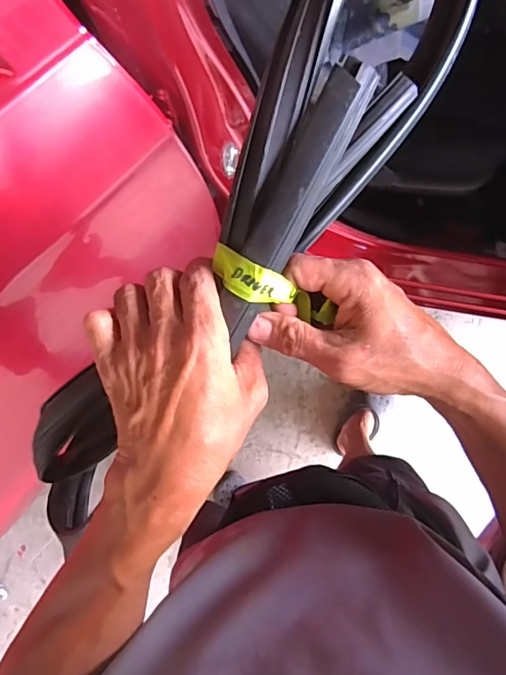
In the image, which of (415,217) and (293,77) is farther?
(415,217)

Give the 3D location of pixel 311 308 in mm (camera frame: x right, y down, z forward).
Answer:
(40, -20, 319)

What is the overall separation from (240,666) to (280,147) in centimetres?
29.9

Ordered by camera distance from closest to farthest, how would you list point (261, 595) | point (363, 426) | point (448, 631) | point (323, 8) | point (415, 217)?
point (323, 8), point (448, 631), point (261, 595), point (415, 217), point (363, 426)

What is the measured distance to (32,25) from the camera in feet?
1.408

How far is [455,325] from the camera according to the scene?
1.369m

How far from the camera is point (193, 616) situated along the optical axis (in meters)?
0.326

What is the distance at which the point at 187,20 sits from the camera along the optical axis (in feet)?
1.599

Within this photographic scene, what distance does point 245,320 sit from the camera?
0.299 meters

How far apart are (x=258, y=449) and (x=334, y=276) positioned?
43.44 inches

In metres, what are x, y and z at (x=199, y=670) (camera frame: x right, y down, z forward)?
(-0.030, 0.192, 0.279)

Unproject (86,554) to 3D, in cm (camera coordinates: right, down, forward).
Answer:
(-10.2, 13.3, 29.8)

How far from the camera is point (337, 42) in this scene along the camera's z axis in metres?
0.836

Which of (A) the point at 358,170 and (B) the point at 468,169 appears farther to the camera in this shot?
(B) the point at 468,169

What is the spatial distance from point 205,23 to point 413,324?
16.37 inches

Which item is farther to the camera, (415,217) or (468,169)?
(415,217)

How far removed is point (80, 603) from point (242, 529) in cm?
14.7

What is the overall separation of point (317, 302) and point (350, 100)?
0.410 ft

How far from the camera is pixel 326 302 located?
1.030ft

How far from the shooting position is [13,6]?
41.2 centimetres

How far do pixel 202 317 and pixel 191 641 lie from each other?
0.206 metres

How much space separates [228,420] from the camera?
282 millimetres

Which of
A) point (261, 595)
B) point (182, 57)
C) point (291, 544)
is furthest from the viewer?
point (182, 57)
